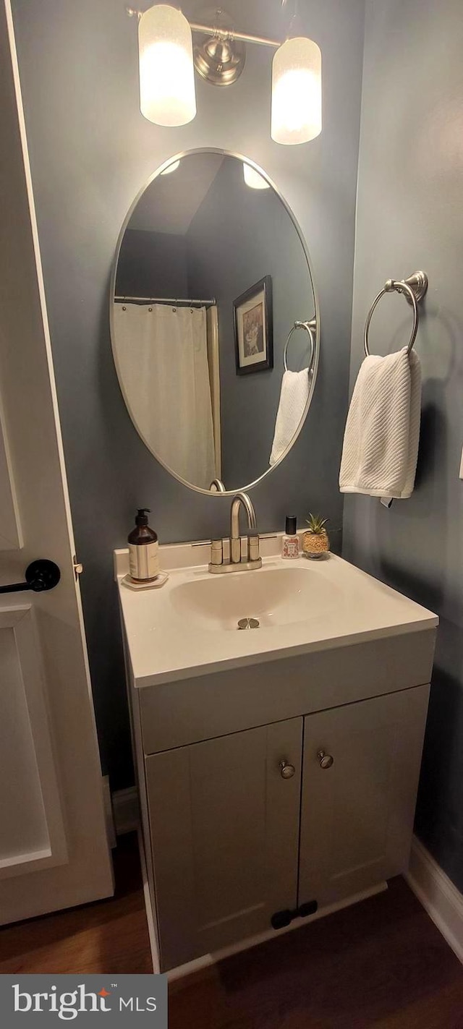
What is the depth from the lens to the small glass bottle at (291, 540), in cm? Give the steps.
Edges: (290, 515), (290, 559)
True span across the view ≈ 12.9 cm
Span in pixels = 559 - 515 = 44 px
Focal length ≈ 440 px
Depth = focal length · true span / span in pixels = 440 · 12.9 / 44 = 129.0 cm
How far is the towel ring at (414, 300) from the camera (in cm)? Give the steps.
Edges: (422, 271), (365, 356)
True span across the view ≈ 23.3 cm
Span in pixels = √((422 - 365)² + (356 - 271)²) = 102 px
Depth = focal length · true span / span in pixels = 440 · 23.3 / 102 = 100.5 cm
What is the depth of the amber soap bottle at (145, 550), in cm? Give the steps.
Edges: (141, 508), (145, 582)
True span across the view ≈ 18.7 cm
Span in pixels = √((145 - 141)² + (582 - 508)²) = 74 px
Depth = focal length · true span / span in pixels = 440 · 18.7 / 74 = 111.2 cm
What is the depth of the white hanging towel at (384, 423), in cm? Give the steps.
Edges: (402, 348), (383, 499)
True span across the view ≈ 35.3 cm
Span in pixels = √((402 - 383)² + (499 - 348)²) = 152 px
Depth = focal length · true span / span in pixels = 440 · 35.3 / 152 = 102.2 cm
